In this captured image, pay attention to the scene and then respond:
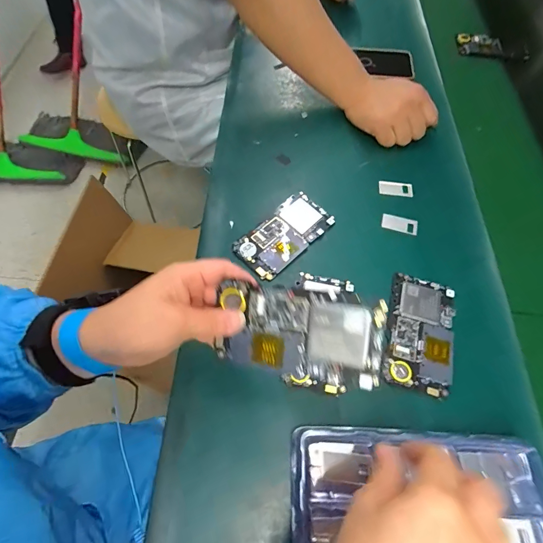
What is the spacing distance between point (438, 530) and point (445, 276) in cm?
28.5

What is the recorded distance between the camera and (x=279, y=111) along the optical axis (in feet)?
1.77

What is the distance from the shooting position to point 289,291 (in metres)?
0.26

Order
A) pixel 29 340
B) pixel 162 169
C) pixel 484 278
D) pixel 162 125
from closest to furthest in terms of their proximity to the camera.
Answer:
1. pixel 29 340
2. pixel 484 278
3. pixel 162 125
4. pixel 162 169

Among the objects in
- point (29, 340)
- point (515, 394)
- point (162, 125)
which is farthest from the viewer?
point (162, 125)

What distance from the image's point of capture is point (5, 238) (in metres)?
1.23

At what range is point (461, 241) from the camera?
0.43m

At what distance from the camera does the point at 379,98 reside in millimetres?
474

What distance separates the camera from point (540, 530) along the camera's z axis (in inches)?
11.71

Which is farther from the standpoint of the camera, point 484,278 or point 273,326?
point 484,278

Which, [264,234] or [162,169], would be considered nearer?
[264,234]

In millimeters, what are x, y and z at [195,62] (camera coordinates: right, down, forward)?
(-152, -416, 658)

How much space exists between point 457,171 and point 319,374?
367 mm

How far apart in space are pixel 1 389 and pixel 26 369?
2.4cm

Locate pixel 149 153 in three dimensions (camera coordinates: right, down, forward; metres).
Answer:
(-0.507, -0.488, 1.374)

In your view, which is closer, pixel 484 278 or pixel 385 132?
pixel 484 278

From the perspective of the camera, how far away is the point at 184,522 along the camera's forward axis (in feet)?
1.01

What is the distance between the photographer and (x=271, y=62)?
22.66 inches

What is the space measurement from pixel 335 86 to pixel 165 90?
0.39 metres

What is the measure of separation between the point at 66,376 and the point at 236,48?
625mm

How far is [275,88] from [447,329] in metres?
0.44

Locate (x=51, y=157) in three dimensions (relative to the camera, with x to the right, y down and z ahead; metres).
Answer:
(-0.904, -0.465, 1.335)

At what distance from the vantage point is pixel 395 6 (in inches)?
26.72
